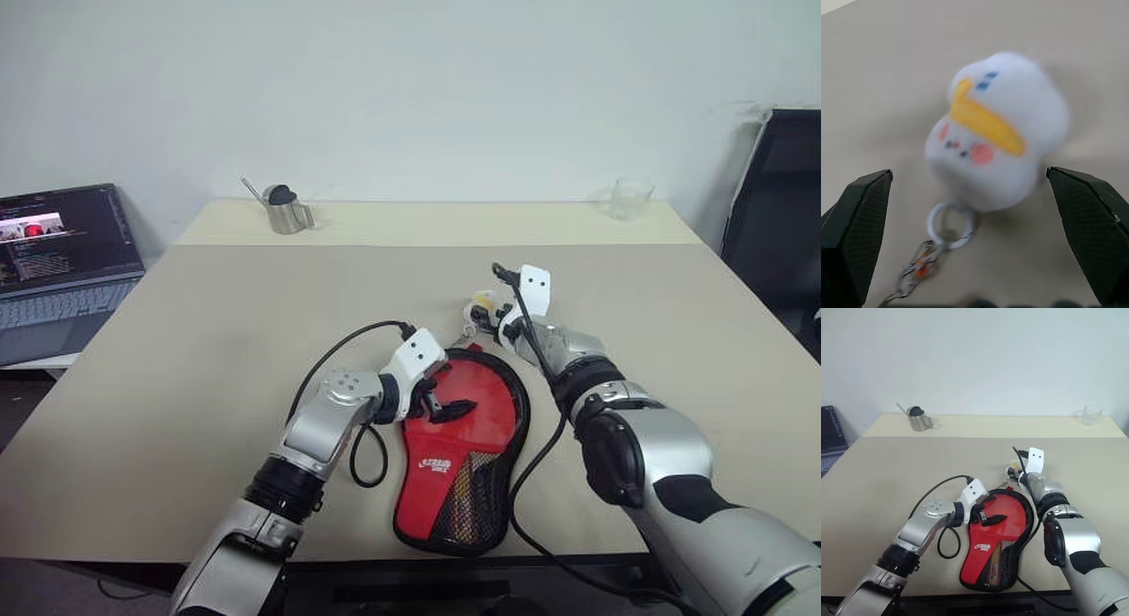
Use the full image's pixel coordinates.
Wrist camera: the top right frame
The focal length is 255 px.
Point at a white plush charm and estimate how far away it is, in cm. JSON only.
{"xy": [996, 136], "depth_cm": 10.1}
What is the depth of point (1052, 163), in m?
0.121
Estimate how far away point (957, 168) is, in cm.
10.4
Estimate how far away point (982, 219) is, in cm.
12.2
